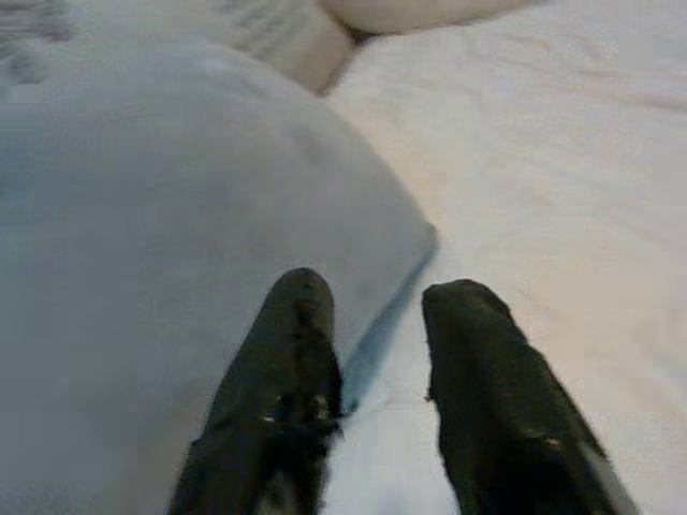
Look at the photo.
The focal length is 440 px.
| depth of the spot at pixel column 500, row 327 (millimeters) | 75 |
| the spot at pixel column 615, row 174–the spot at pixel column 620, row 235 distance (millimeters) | 87 |
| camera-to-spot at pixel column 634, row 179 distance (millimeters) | 365 |
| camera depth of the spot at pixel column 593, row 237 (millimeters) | 324 |
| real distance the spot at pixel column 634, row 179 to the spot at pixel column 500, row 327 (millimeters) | 370 |
